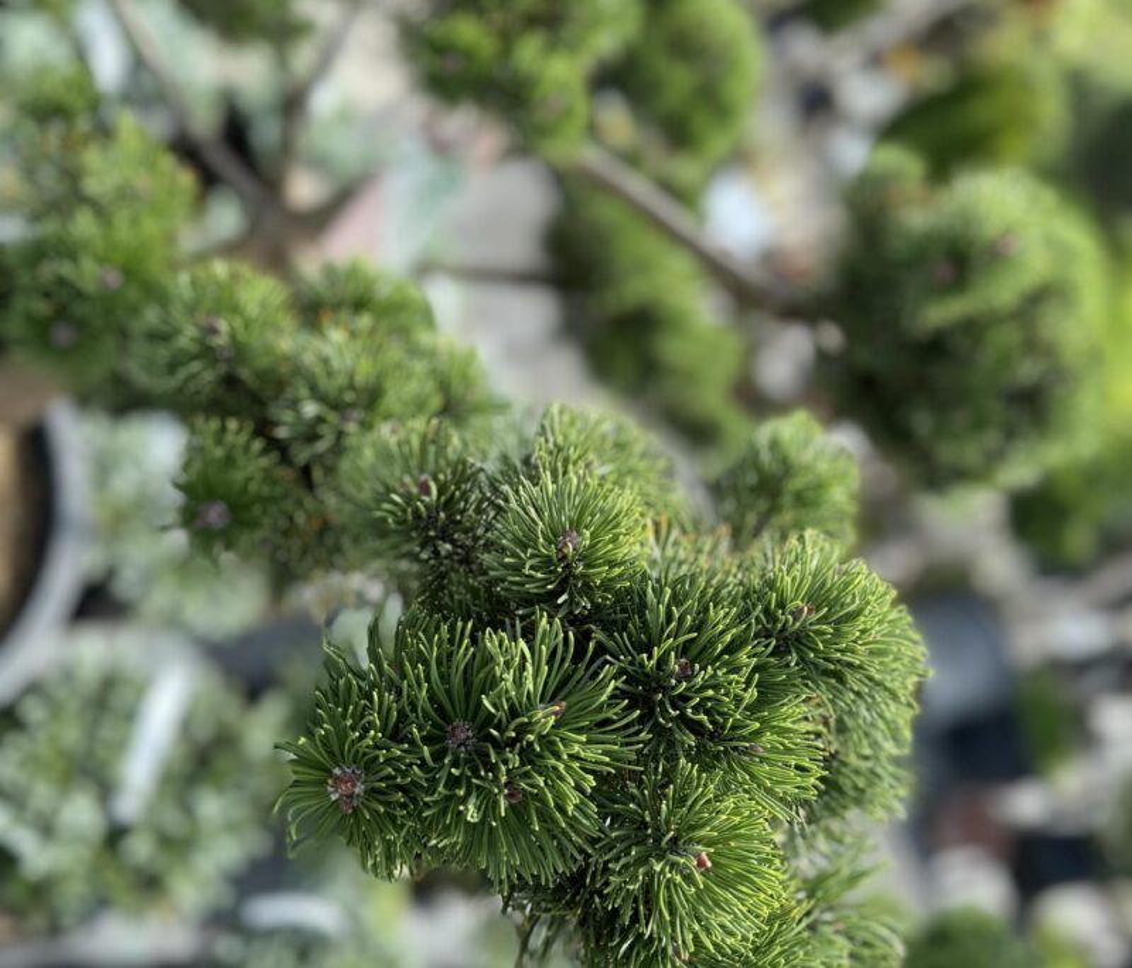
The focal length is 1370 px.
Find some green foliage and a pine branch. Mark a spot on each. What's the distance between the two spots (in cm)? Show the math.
Green foliage: at (967, 320), depth: about 58.5 cm
Pine branch: at (685, 232), depth: about 66.1 cm
Difference across the image: about 12.5 cm
Depth difference = 66.1 - 58.5 = 7.6 cm
Total distance = sqrt(difference across the image^2 + depth difference^2) = sqrt(12.5^2 + 7.6^2) = 14.6 cm
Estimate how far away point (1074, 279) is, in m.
0.59
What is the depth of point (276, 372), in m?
0.45
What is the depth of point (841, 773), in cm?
40.7
